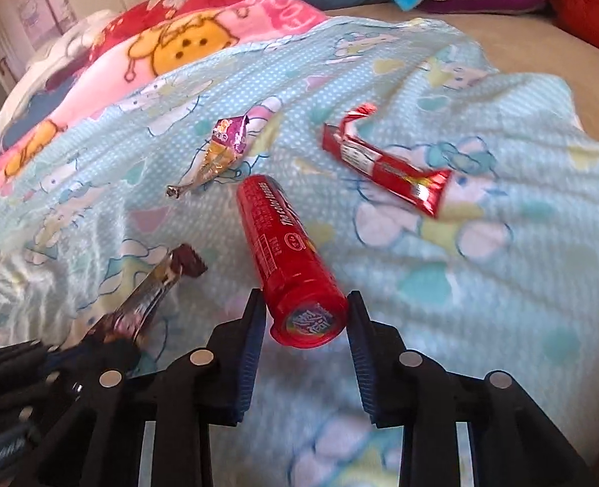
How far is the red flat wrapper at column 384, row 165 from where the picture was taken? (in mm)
179 mm
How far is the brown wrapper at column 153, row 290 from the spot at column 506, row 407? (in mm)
157 mm
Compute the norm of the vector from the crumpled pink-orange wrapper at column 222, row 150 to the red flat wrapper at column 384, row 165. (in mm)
120 mm
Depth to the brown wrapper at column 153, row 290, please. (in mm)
147 mm
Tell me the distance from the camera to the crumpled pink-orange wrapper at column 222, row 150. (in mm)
220 mm
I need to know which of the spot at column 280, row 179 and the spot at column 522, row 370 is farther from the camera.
The spot at column 280, row 179
